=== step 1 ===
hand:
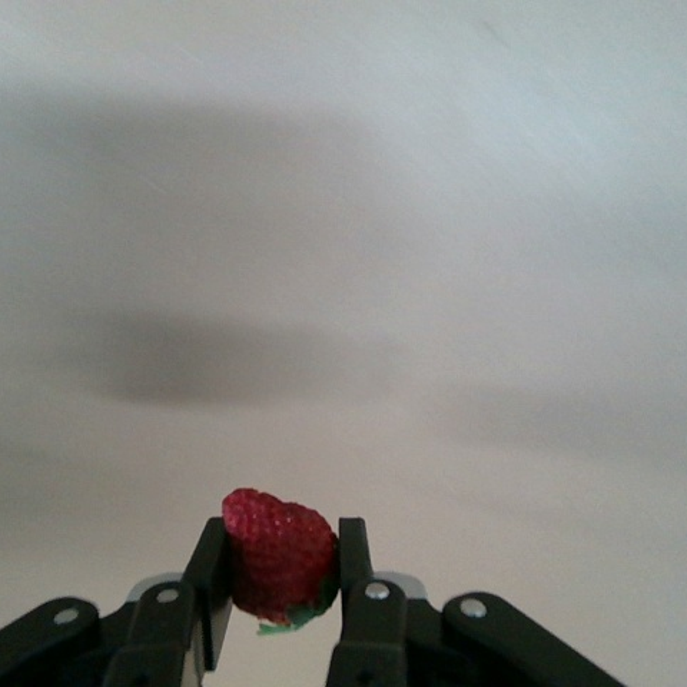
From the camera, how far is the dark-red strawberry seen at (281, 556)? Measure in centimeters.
13.8cm.
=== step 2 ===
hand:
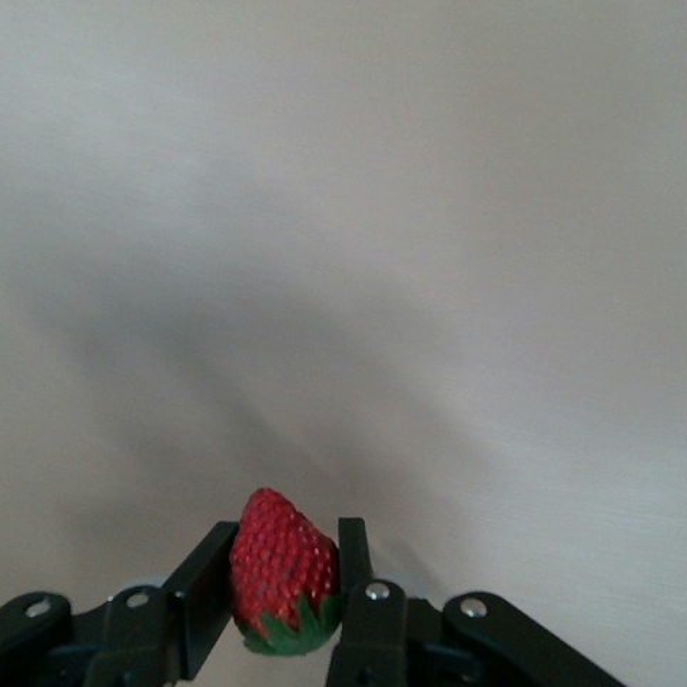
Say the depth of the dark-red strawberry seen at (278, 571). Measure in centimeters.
12.8cm.
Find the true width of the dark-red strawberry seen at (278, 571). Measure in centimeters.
2.7cm.
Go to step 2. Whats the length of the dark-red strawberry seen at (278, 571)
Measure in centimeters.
3.8cm.
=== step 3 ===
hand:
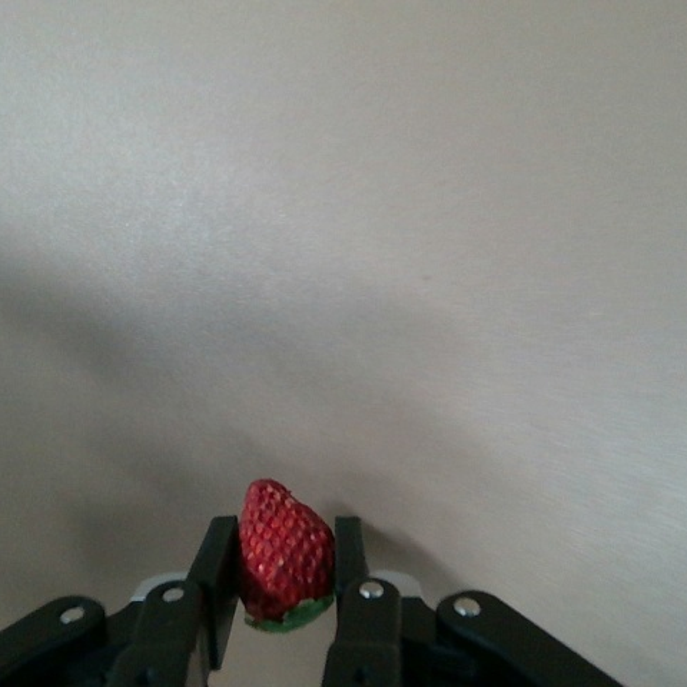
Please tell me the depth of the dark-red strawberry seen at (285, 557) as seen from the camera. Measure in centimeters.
13.5cm.
